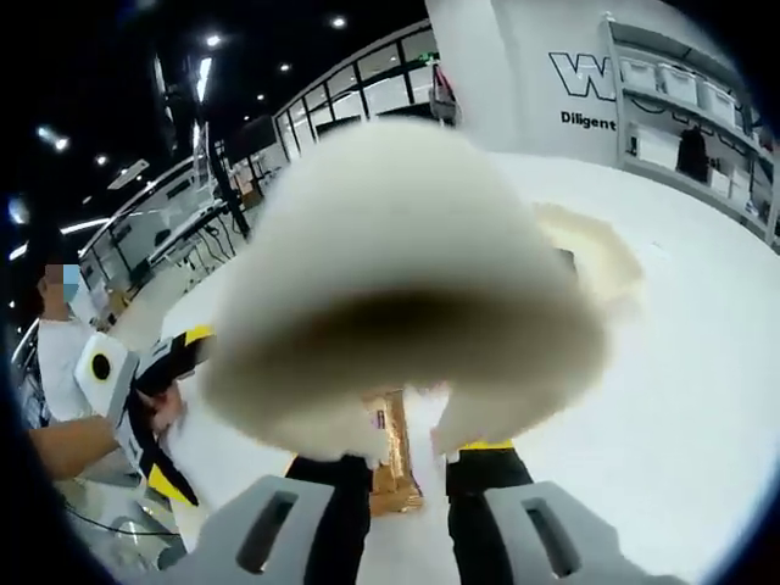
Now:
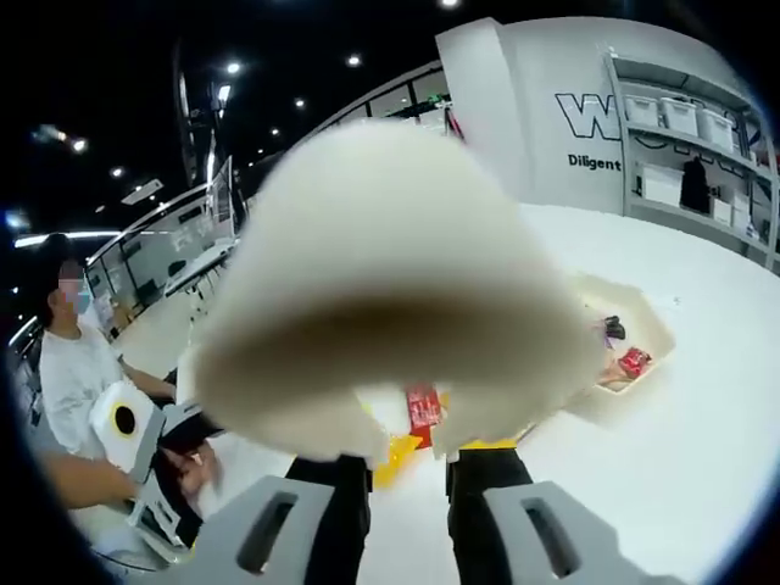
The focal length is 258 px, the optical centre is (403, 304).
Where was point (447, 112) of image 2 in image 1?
[436, 68]
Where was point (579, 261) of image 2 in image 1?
[556, 202]
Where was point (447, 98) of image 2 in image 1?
[436, 56]
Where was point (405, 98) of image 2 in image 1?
[393, 56]
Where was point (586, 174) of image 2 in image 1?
[579, 132]
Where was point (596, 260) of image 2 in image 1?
[575, 202]
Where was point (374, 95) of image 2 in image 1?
[362, 55]
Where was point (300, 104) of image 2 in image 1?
[285, 68]
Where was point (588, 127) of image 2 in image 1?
[582, 86]
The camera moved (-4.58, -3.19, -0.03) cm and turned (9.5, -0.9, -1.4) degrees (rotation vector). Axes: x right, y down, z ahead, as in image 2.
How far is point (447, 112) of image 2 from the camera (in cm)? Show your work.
In image 1: (436, 68)
Lens distortion: too large to triangulate
Depth by eye ≈ 196.0 cm
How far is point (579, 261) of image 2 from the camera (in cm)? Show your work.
In image 1: (556, 202)
Lens distortion: too large to triangulate
Depth by eye ≈ 39.8 cm
